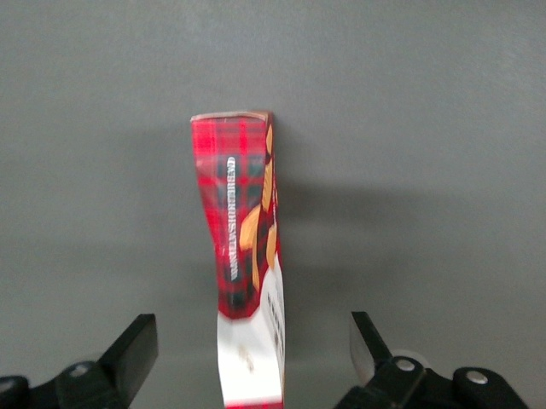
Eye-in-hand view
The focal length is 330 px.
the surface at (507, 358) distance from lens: 335 mm
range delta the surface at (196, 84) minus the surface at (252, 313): 54 mm
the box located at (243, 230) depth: 186 mm
